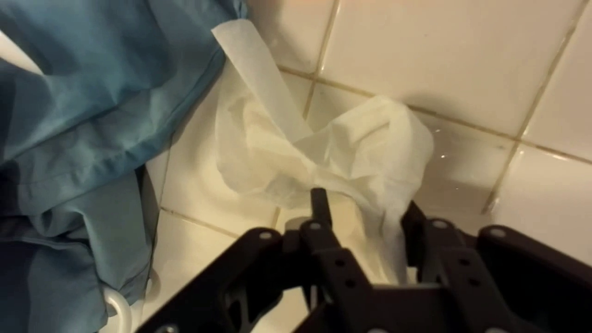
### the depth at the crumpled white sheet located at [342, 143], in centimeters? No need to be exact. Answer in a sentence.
The crumpled white sheet located at [342, 143] lies at roughly 17 centimeters from the camera.

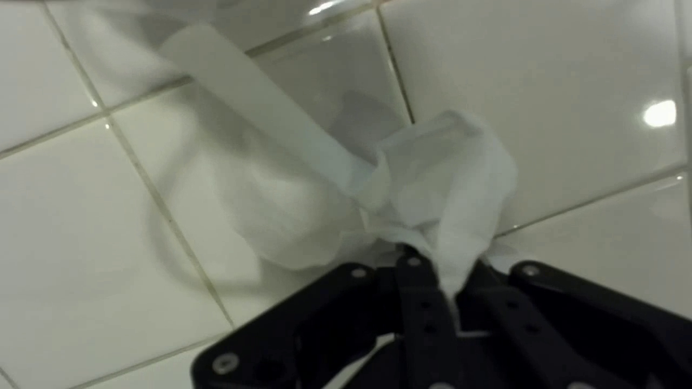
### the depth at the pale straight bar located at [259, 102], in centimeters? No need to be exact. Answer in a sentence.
The pale straight bar located at [259, 102] lies at roughly 16 centimeters from the camera.

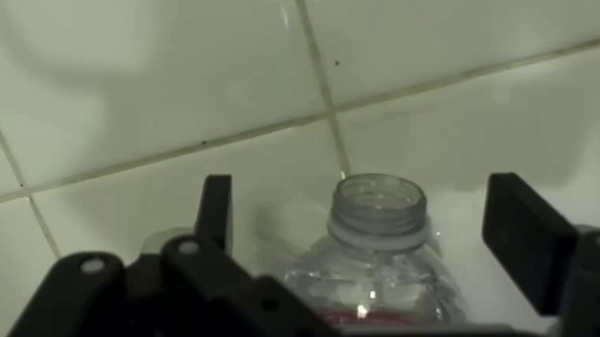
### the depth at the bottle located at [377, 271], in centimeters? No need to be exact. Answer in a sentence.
The bottle located at [377, 271] lies at roughly 17 centimeters from the camera.

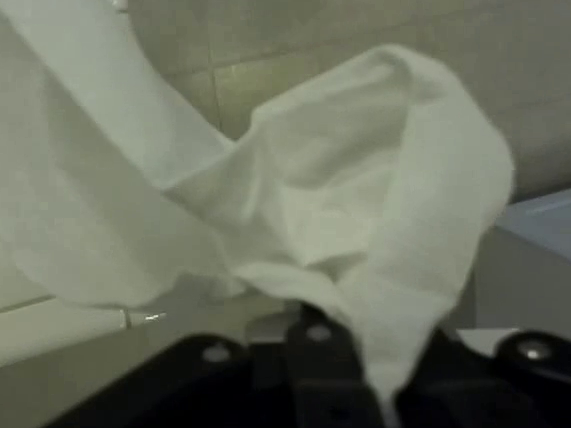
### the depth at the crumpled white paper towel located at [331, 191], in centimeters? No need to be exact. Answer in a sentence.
The crumpled white paper towel located at [331, 191] lies at roughly 16 centimeters from the camera.

